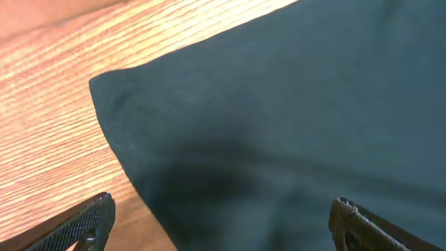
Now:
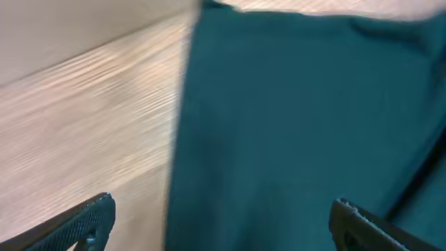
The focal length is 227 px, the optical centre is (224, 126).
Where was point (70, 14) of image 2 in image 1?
out of view
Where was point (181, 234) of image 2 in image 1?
out of view
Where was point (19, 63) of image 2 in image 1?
out of view
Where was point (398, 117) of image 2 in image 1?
hidden
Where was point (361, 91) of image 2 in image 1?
[292, 164]
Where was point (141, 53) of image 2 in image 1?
out of view
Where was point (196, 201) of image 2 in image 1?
out of view
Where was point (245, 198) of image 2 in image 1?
out of view
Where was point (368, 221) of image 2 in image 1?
on the gripper
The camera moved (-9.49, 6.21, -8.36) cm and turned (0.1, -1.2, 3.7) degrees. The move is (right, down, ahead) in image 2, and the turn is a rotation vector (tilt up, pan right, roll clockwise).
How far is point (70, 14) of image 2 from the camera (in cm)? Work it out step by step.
Match in image 1: out of view, so can't triangulate
Estimated depth ≈ 21.7 cm
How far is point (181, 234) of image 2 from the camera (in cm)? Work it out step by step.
Match in image 1: out of view, so can't triangulate
Estimated depth ≈ 21.9 cm
